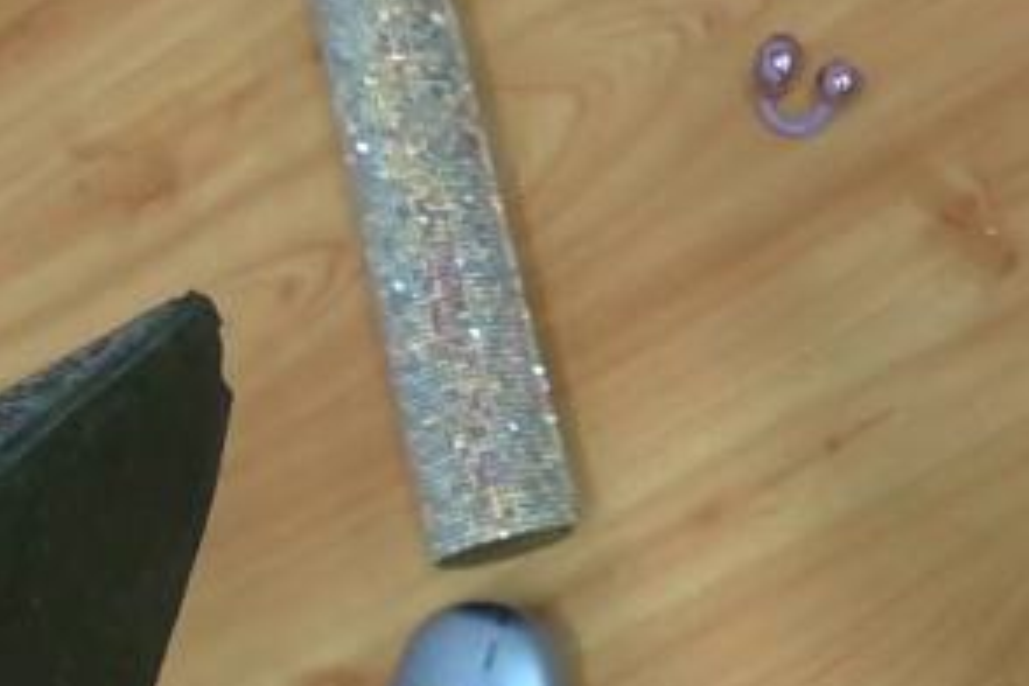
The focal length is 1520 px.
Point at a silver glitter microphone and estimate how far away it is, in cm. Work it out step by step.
Location: (488, 474)
Opposite edges: (356, 190), (492, 159)
Size in pixels = sqrt((492 - 356)**2 + (190 - 159)**2) = 139 px
Physical size ~ 3.8 cm
Depth = focal length * physical size / size in pixels = 1520 * 3.8 / 139 = 41.6 cm
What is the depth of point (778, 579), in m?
0.39
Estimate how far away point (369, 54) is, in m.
0.42
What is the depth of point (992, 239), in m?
0.40
